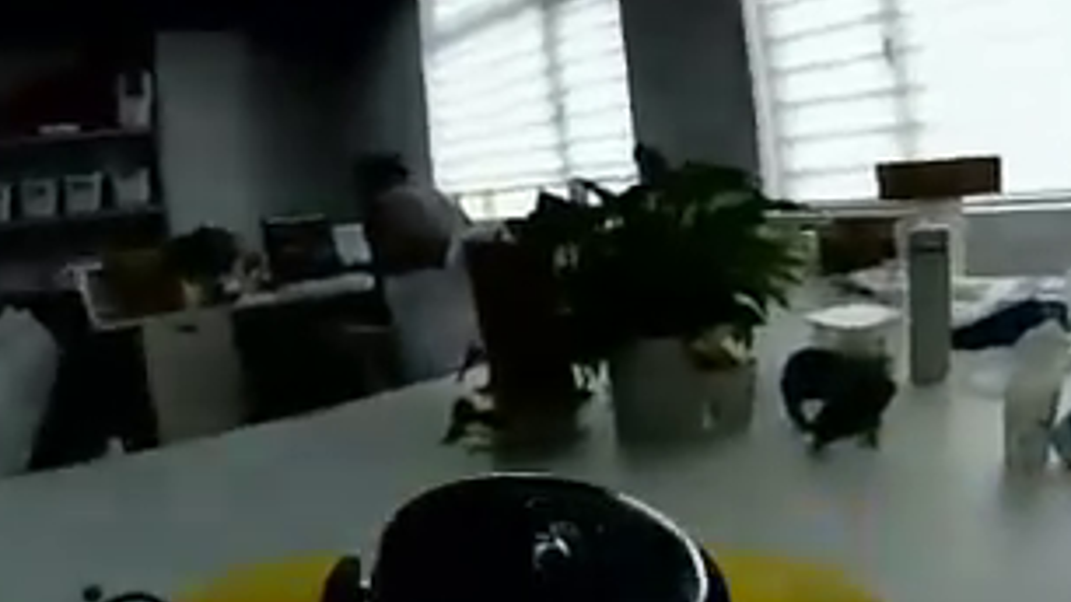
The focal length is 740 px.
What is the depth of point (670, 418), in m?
0.890
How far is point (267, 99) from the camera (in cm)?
503.8
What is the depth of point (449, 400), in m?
1.169
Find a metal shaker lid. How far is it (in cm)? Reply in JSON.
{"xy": [533, 600], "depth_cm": 9.1}
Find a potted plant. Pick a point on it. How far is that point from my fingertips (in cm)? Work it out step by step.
Where the fingertips would meet: at (516, 518), depth ≈ 12.4 cm
Potted plant: at (673, 267), depth ≈ 88.2 cm
Forward = object depth − fingertip depth = 88.2 − 12.4 = 75.8 cm
Right of the fingertips ≈ 17.6 cm
Down from the fingertips ≈ -1.0 cm
Total distance = √(forward² + right² + down²) = √(75.8² + 17.6² + (-1.0)²) = 77.8 cm
